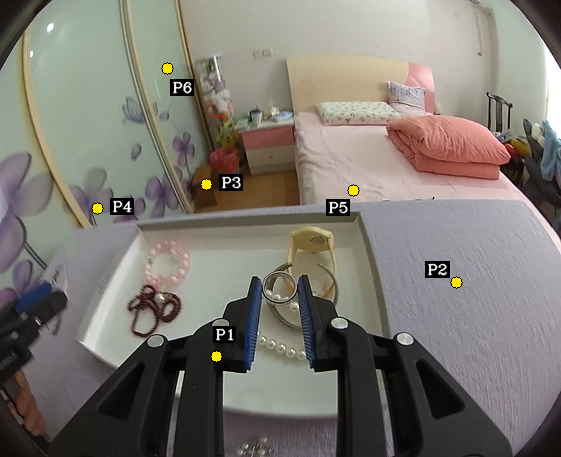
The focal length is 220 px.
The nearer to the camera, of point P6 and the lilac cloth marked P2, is the lilac cloth marked P2.
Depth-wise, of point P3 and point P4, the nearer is point P4.
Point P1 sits six centimetres from the camera.
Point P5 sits eighty-four centimetres from the camera.
